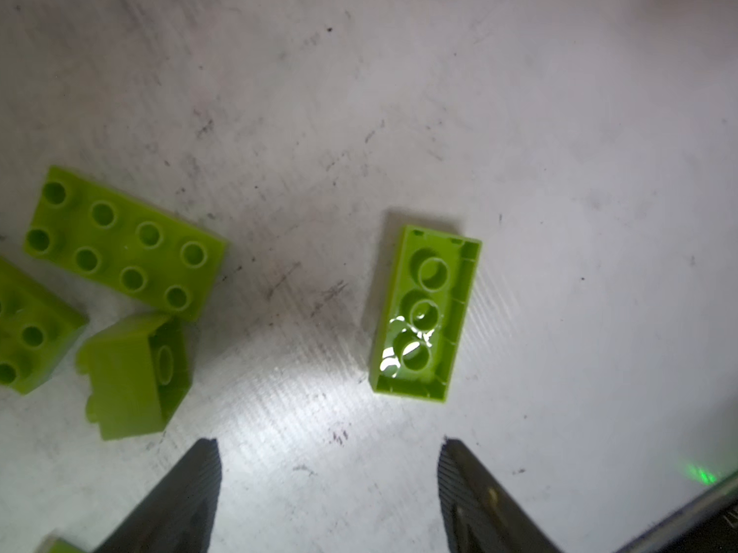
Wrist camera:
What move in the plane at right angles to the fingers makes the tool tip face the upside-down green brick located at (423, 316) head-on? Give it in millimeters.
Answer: Right by 38 mm and up by 12 mm.
